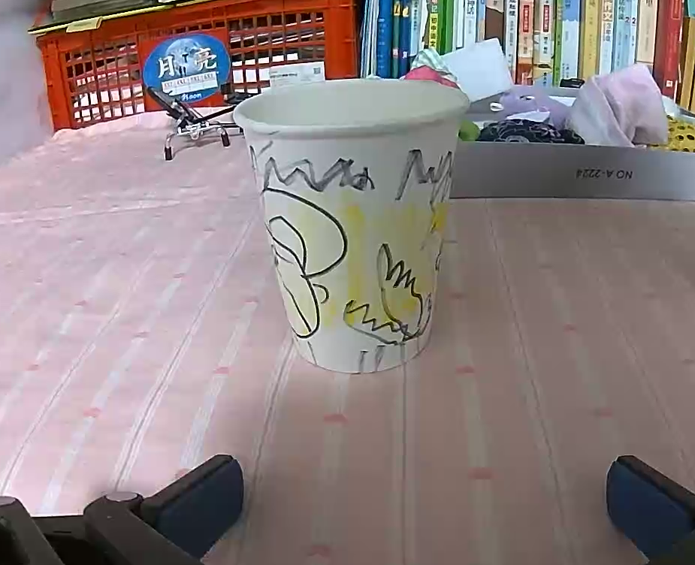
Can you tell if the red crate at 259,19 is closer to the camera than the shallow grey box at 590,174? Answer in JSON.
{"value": false}

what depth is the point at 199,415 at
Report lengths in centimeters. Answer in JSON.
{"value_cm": 18.0}

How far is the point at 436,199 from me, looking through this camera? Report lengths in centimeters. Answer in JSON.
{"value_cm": 17.1}

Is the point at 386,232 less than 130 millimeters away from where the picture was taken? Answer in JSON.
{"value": false}

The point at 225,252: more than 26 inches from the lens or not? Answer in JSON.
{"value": false}

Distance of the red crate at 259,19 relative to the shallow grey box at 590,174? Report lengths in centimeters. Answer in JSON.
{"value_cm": 39.6}

